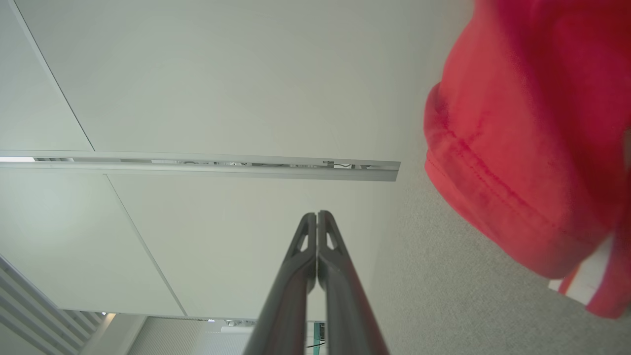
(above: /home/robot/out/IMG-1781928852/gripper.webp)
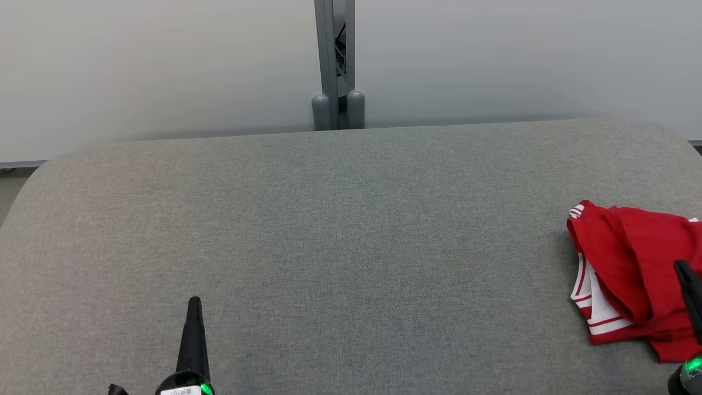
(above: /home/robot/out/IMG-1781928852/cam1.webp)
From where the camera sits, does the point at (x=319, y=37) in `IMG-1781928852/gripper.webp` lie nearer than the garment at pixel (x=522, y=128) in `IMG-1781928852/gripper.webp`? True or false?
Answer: False
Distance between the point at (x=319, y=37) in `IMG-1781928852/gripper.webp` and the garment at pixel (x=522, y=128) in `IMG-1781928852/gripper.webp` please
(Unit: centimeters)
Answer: 60.1 centimeters
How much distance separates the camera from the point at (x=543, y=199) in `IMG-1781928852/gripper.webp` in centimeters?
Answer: 9.1 centimeters
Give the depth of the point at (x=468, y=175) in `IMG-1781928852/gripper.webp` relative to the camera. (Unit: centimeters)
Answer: 12.9 centimeters
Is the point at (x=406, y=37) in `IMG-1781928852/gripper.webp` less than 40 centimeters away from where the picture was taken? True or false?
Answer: False
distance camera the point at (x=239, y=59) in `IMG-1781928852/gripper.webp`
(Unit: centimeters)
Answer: 61.7 centimeters
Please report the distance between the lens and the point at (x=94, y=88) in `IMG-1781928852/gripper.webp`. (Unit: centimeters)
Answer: 61.5 centimeters
